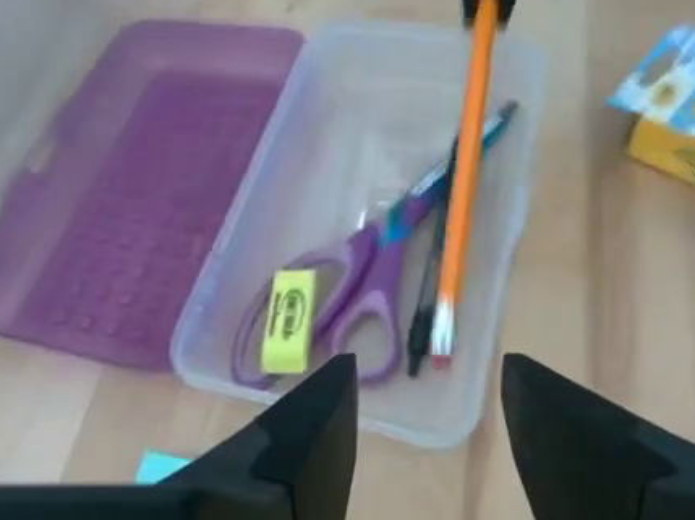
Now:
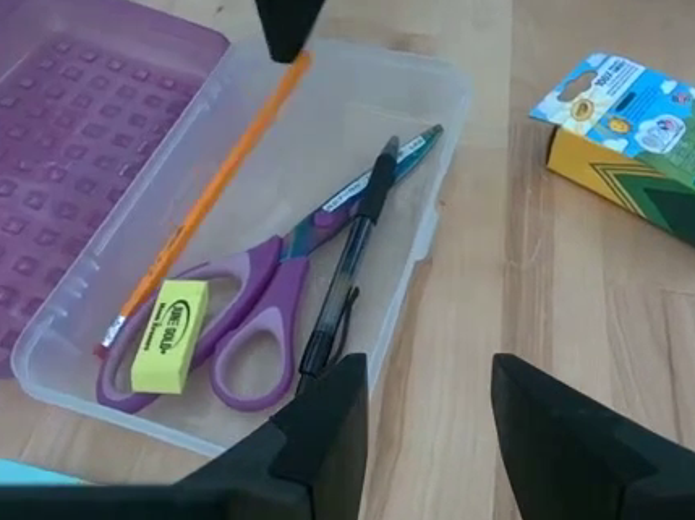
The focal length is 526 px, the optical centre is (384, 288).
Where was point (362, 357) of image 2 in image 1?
on the gripper
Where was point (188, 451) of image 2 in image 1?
hidden
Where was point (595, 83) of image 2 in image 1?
[678, 63]
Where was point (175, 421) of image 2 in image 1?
hidden
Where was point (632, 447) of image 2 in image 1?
on the gripper
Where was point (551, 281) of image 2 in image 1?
[633, 273]
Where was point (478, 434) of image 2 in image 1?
hidden
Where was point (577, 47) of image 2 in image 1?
[657, 15]
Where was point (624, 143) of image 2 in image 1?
out of view
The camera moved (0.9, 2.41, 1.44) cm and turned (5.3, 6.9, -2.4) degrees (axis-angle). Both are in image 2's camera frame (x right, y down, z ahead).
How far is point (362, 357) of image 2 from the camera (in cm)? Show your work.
Same point in image 1: it moves with the camera, so can't triangulate
Depth ≈ 10.6 cm
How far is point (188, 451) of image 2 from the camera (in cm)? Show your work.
Same point in image 1: hidden, so can't triangulate
Depth ≈ 20.5 cm
